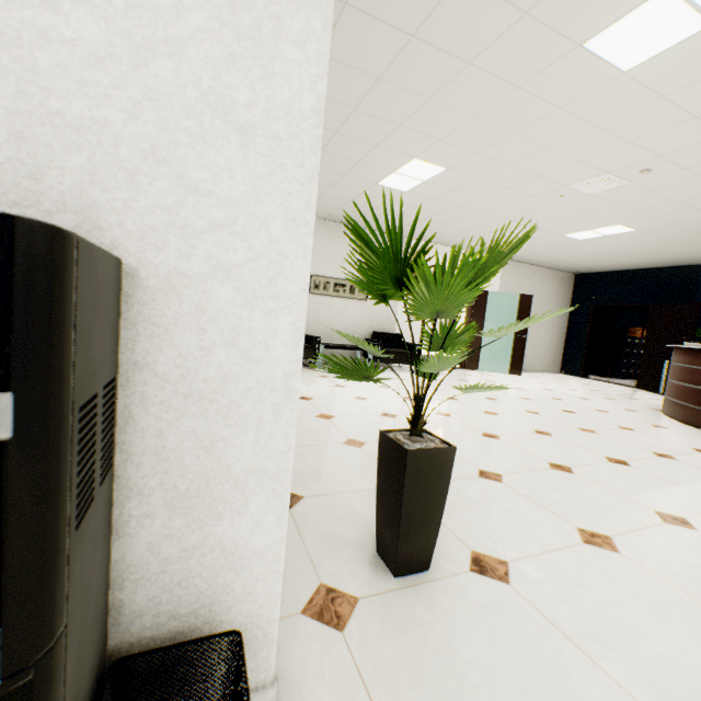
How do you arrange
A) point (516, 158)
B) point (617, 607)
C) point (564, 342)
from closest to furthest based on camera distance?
point (617, 607) → point (516, 158) → point (564, 342)

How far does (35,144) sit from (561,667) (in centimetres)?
190

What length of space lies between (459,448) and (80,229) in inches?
118

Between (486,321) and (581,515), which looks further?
(486,321)

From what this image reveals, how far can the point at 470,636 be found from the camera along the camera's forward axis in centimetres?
119

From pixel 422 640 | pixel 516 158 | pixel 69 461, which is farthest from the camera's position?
pixel 516 158

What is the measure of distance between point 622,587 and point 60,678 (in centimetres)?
196

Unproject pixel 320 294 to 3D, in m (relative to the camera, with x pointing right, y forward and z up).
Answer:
(-0.64, 7.43, 1.20)

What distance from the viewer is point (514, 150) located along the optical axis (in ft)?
12.4

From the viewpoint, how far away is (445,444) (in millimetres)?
1479

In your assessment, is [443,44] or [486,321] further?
[486,321]

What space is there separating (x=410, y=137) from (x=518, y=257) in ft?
21.2

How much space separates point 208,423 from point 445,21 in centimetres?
290

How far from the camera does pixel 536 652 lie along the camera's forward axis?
45.5 inches

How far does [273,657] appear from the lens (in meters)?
0.92

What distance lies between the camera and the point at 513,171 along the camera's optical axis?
428cm

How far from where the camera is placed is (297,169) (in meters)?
0.79

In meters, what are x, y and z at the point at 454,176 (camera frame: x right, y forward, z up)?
(1.36, 4.60, 2.28)

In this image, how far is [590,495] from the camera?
2.38 m

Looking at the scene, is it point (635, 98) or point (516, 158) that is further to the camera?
point (516, 158)

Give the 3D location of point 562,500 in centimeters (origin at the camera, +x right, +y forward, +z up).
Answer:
(137, 227, -97)

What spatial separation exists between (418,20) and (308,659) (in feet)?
11.1

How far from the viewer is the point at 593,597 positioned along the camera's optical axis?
1.43 meters
